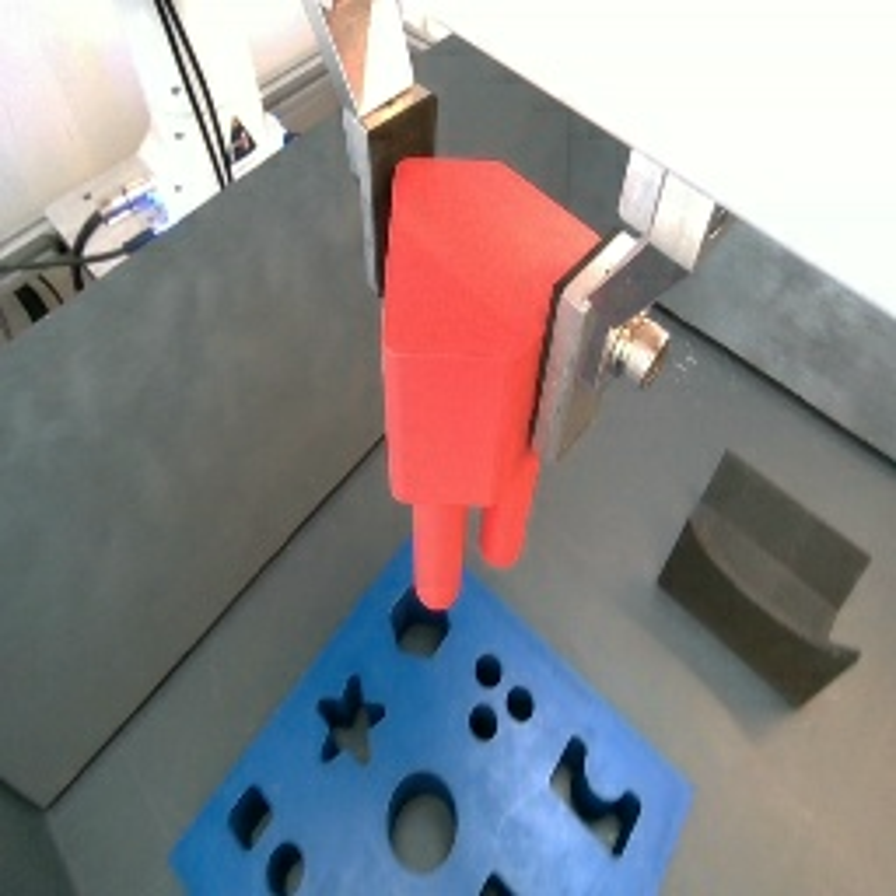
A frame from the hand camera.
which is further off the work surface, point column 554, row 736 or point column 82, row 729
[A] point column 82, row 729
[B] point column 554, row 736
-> [B] point column 554, row 736
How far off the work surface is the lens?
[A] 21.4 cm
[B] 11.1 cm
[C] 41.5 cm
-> [C] 41.5 cm
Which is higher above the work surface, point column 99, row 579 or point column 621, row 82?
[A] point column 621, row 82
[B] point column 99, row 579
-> [A] point column 621, row 82
